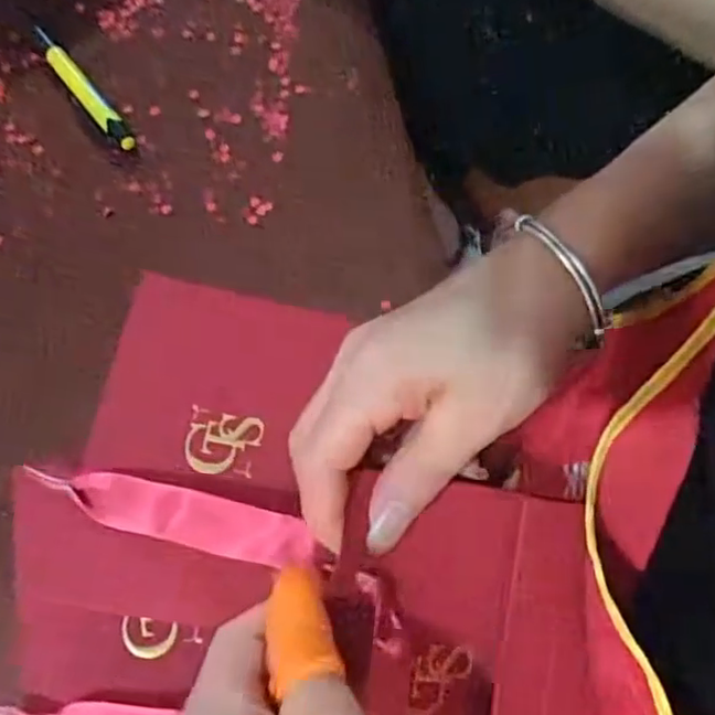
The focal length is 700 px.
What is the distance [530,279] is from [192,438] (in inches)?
5.76

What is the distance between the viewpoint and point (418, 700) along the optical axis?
9.65 inches

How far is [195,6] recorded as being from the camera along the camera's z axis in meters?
0.396

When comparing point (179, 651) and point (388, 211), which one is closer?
point (179, 651)

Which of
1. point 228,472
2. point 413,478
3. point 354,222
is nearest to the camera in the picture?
point 413,478

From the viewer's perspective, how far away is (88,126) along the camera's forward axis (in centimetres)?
36.4

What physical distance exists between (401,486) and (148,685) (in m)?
0.127

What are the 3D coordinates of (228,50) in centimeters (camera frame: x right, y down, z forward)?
(-7.2, -17.1, 39.0)

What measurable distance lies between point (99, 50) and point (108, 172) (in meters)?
0.081

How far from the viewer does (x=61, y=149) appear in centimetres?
36.1

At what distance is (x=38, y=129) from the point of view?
365mm

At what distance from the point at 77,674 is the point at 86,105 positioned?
0.276 metres

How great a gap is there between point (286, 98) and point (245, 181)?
5.4cm

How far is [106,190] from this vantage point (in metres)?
0.354

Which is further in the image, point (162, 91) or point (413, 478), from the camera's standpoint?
point (162, 91)

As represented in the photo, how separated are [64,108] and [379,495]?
0.273 meters

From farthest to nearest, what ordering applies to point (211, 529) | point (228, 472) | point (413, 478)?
point (228, 472)
point (211, 529)
point (413, 478)

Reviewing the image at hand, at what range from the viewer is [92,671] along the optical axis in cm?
26.3

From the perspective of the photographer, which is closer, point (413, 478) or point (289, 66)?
point (413, 478)

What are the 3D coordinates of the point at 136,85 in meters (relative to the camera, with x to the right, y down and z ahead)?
(-0.119, -0.146, 0.377)

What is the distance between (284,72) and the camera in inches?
15.07

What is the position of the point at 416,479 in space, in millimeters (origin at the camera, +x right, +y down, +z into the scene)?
(19, 40, 229)

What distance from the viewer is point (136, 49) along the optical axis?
15.21 inches
